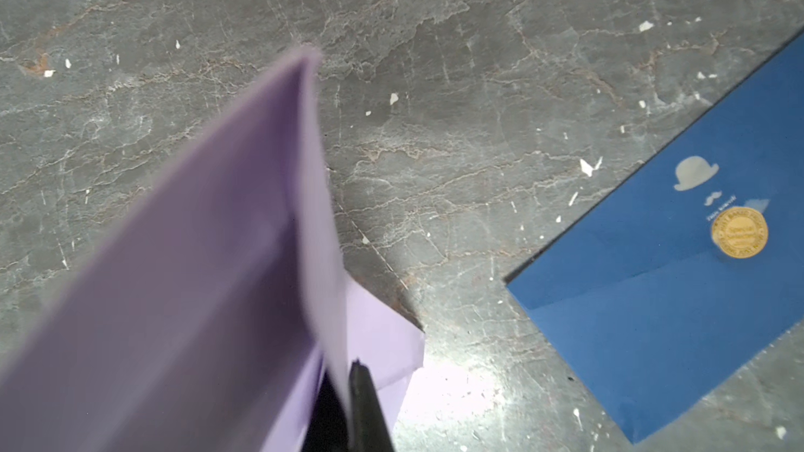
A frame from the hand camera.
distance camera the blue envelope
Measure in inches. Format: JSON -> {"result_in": 7.8}
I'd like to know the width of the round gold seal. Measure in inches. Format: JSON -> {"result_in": 1.1}
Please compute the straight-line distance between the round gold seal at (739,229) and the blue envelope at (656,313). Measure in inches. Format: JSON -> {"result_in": 2.3}
